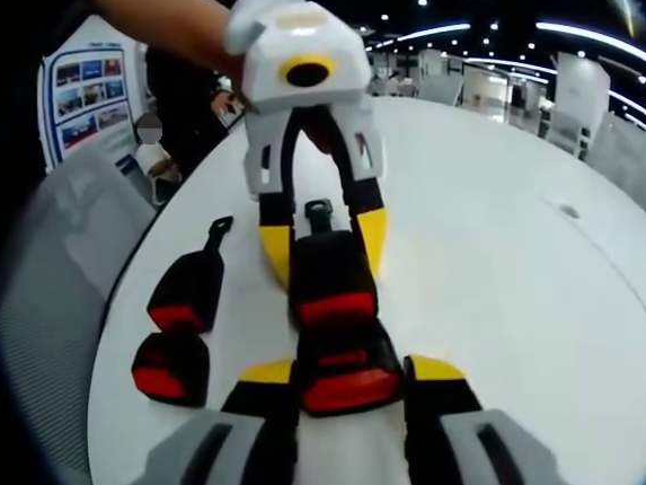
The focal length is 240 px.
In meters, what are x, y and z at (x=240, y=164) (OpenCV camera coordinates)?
(-0.168, -0.158, 0.444)

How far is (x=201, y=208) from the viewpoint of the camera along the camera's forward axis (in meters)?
0.314

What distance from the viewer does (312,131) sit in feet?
0.543

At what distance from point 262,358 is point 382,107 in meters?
1.050

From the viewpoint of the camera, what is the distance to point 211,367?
0.421ft

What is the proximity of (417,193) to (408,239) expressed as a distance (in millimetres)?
93

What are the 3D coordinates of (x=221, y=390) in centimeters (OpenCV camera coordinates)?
(-6.4, 8.8, 11.5)

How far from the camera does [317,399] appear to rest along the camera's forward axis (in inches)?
3.55

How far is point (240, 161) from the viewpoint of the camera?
1.504 ft

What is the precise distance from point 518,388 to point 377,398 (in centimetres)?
9.1

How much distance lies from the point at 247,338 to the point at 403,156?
0.364m

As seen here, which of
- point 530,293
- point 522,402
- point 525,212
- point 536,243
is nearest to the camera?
point 522,402

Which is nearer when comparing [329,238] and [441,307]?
[441,307]

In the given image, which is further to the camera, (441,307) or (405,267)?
(405,267)

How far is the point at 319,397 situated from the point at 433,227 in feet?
0.601

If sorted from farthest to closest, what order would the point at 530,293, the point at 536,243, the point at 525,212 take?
the point at 525,212 → the point at 536,243 → the point at 530,293

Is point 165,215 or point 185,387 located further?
point 165,215

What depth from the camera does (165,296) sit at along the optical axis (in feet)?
0.455

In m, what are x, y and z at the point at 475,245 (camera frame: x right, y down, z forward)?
(0.136, 0.001, 0.183)

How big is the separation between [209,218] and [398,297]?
247 mm

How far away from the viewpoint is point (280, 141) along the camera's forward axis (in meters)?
0.144

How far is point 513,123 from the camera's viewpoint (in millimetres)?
3405

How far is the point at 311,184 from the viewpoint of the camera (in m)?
0.314
